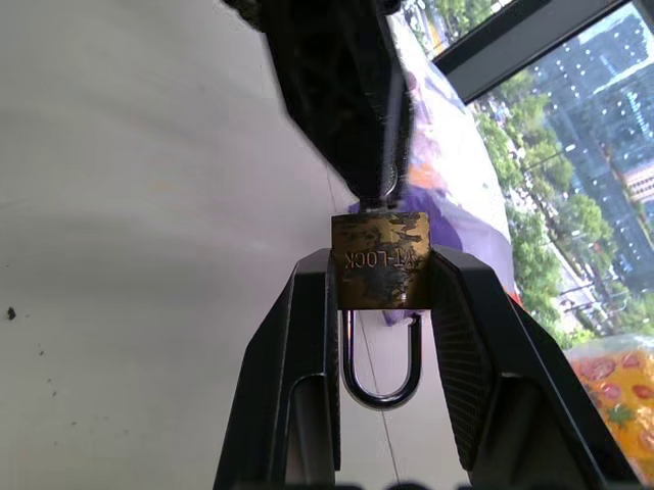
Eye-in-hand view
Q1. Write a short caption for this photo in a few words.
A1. Gripper holding a worn padlock near a window

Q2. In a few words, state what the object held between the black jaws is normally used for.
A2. locking things shut

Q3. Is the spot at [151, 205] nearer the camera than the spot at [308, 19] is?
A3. No.

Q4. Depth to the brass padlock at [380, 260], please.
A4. The brass padlock at [380, 260] is at a depth of 9.4 cm.

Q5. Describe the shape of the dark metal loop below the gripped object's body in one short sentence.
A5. It is a narrow U shape with a rounded bottom.

